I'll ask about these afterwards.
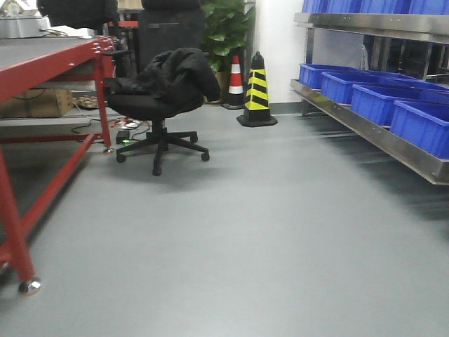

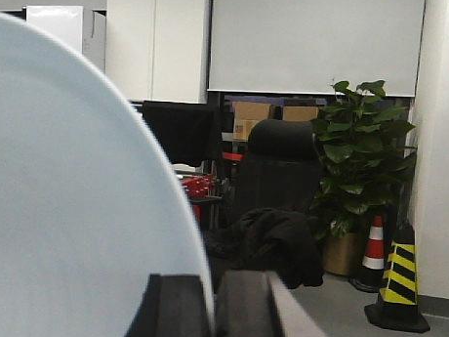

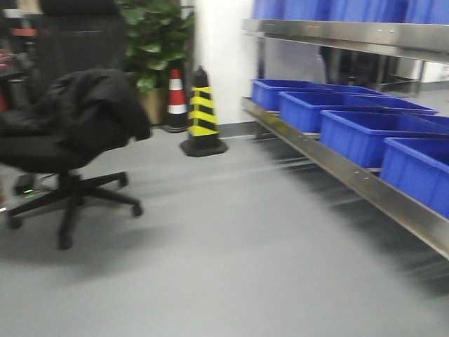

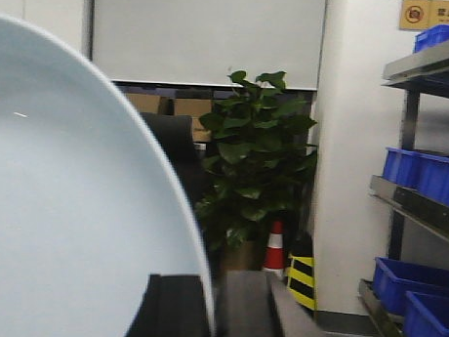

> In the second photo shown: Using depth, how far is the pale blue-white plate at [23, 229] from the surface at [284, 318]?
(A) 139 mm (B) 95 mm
(B)
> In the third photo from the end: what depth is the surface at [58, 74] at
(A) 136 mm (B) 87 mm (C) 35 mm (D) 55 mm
(A)
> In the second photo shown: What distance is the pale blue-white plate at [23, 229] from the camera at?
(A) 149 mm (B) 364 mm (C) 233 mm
(A)
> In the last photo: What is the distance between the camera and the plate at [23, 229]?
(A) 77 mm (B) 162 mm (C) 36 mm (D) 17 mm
(B)
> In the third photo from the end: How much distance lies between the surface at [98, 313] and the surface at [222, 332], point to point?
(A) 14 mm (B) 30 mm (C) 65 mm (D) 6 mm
(C)
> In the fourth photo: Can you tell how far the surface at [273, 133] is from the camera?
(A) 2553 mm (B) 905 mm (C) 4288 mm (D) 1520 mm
(A)
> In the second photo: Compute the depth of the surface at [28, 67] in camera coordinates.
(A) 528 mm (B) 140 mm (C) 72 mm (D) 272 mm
(B)
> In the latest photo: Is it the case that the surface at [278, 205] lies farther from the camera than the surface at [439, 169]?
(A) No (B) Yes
(B)
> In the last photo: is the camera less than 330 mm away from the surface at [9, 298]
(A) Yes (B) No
(A)
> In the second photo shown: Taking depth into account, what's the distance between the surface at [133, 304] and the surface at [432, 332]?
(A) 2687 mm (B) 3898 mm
(A)
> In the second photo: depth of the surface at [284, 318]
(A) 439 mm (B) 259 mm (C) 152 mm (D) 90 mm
(D)
